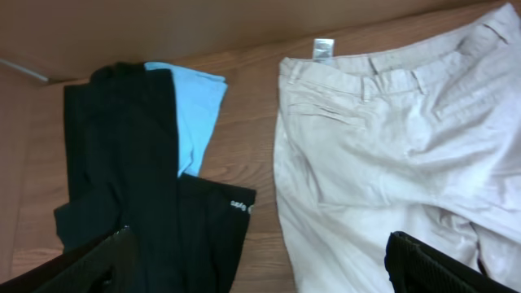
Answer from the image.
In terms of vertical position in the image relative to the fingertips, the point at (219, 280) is further down.
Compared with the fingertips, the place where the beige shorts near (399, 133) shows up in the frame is higher.
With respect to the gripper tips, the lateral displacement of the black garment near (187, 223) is 0.131m left.
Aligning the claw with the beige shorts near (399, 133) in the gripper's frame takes 0.243m right and 0.111m down.
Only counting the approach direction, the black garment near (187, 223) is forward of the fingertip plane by 0.290m.
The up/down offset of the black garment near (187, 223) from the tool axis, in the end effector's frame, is 0.255m down.
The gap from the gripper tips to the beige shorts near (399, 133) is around 0.447m.
